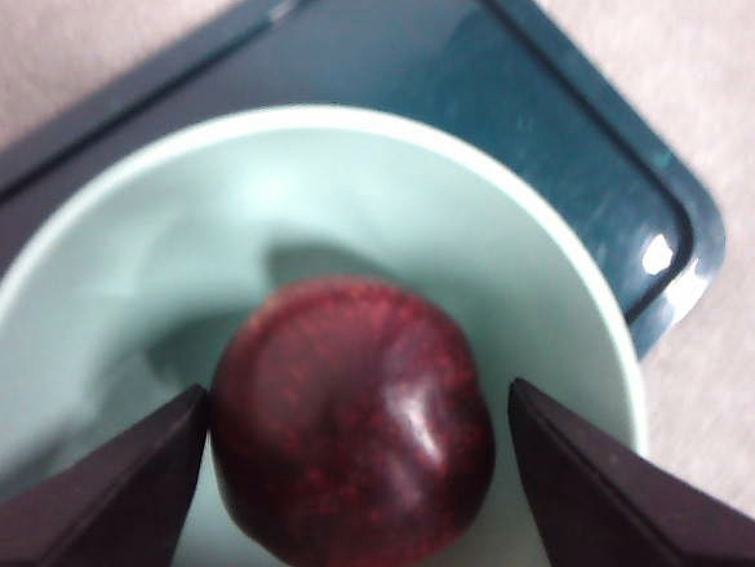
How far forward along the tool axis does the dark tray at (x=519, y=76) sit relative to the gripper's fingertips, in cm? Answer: Around 10.1 cm.
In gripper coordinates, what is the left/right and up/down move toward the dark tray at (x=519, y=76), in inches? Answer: Right: 2.1 in / up: 2.3 in.
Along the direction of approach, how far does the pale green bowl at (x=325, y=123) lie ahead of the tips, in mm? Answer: Around 17 mm.
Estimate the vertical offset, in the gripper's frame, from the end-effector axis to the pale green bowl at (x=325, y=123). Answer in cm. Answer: Up: 5.5 cm.
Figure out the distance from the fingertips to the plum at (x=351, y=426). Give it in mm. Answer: Around 29 mm.
